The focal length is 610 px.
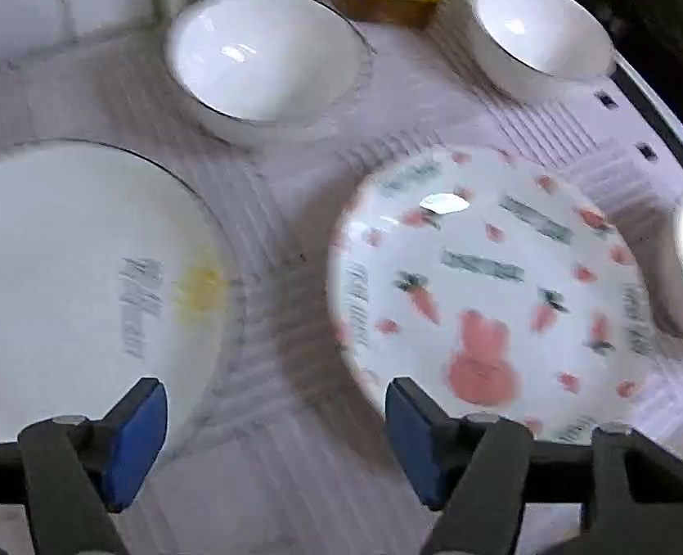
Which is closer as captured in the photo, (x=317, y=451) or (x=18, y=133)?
(x=317, y=451)

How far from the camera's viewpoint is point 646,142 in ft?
1.489

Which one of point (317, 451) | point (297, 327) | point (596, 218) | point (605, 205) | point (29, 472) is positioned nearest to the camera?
point (29, 472)

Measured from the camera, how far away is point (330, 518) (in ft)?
0.939

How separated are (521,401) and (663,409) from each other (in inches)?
4.39

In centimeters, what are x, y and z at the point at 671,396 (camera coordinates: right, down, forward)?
(22.0, 7.9, 35.4)

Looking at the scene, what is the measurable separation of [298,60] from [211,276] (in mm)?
167

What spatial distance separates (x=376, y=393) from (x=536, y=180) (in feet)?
0.576

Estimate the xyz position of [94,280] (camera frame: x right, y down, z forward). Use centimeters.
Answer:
(-12.9, 0.2, 29.9)

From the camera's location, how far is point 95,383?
0.902ft

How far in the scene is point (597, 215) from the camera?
0.364 metres

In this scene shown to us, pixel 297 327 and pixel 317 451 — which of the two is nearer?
pixel 317 451

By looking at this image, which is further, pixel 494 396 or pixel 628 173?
pixel 628 173

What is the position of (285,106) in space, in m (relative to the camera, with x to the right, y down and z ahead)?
(-0.036, -0.112, 0.388)

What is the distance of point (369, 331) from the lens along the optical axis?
0.321 m

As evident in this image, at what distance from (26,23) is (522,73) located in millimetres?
348

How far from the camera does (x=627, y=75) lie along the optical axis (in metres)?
0.490

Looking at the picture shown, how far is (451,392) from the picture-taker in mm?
325

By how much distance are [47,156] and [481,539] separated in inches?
12.44

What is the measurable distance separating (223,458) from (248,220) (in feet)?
0.455

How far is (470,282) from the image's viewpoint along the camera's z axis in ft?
1.171

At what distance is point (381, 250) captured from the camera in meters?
0.346

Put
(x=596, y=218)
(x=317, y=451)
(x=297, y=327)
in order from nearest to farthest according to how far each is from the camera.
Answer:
(x=317, y=451), (x=297, y=327), (x=596, y=218)
